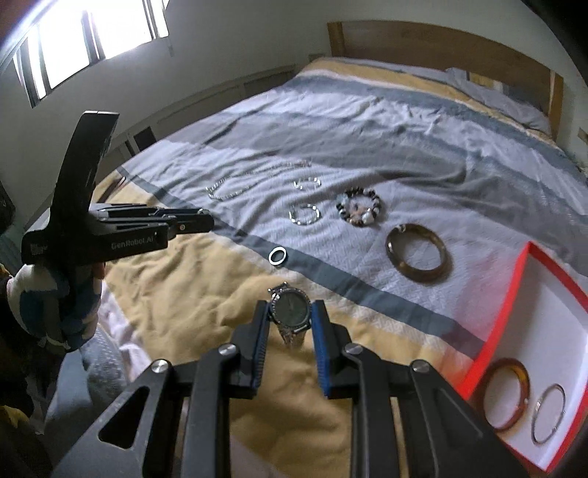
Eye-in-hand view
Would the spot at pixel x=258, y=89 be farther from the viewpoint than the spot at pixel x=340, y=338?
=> yes
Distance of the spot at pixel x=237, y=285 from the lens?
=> 23.3 centimeters
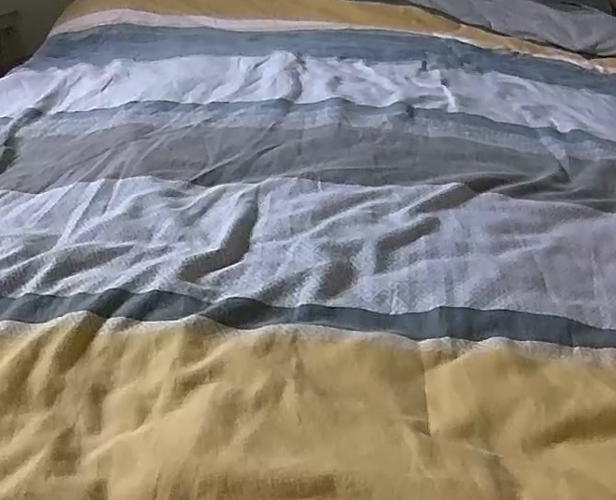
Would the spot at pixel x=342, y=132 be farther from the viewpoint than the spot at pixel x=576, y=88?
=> no
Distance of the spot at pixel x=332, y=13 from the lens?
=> 138.4 centimeters
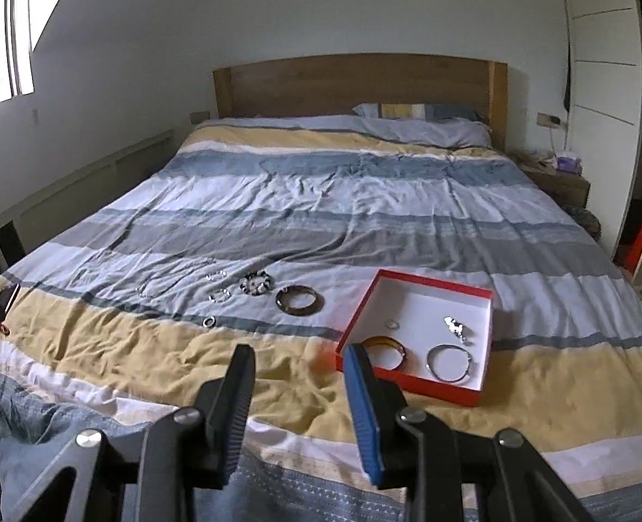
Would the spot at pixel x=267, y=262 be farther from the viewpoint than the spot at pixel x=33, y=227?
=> no
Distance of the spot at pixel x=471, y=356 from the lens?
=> 43.8 centimeters
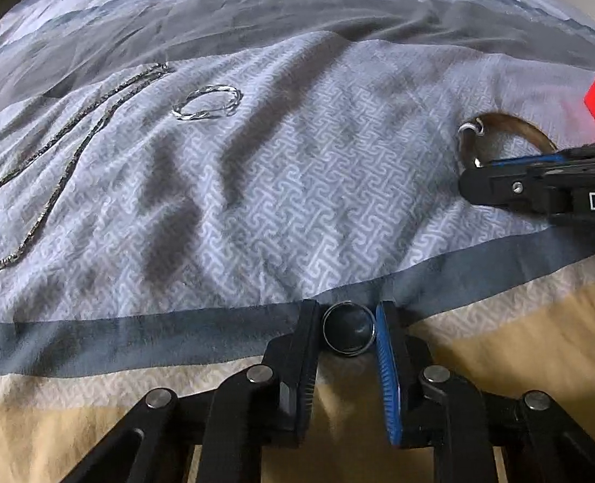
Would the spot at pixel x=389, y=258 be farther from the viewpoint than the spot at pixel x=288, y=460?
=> yes
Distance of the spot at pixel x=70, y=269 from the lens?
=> 11.8 centimeters
